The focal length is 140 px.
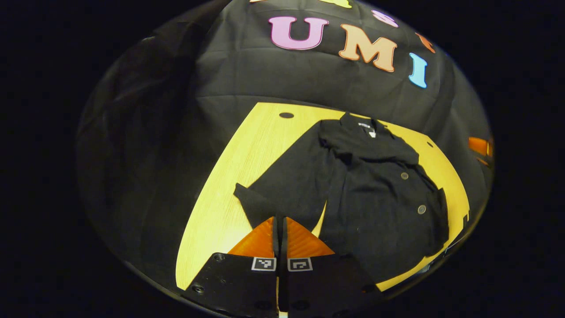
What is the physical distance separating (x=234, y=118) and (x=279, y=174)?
26.29 inches

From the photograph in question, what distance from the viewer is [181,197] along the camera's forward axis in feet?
1.60

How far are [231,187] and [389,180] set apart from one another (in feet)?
0.94

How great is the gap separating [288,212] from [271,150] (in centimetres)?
14.8

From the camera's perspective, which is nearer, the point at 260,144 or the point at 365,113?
the point at 260,144

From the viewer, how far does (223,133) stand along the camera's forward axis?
0.81 meters

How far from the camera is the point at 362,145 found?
313mm

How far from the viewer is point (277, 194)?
204 millimetres

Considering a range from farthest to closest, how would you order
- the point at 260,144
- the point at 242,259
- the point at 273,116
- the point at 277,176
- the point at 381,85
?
the point at 381,85 → the point at 273,116 → the point at 260,144 → the point at 277,176 → the point at 242,259

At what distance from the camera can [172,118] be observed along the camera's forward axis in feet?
1.43

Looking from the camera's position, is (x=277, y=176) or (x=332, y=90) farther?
(x=332, y=90)

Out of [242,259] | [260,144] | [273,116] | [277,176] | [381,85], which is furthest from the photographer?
[381,85]

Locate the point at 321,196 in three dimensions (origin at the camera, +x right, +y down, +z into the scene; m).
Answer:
(0.061, 0.063, 0.207)

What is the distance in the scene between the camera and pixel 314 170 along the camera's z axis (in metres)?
0.25

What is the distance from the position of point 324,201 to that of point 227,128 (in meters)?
0.78

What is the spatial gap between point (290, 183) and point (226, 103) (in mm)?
704

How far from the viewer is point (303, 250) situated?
0.267ft

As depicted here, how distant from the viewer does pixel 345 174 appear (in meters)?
0.24

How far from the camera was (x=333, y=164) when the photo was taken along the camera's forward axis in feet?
0.87

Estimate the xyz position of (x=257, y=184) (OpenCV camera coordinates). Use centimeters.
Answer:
(-3.9, 4.2, 21.1)

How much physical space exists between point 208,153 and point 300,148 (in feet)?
2.49

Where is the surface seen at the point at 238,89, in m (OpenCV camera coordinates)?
(-0.242, -0.438, 0.644)

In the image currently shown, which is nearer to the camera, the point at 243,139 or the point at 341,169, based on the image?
the point at 341,169
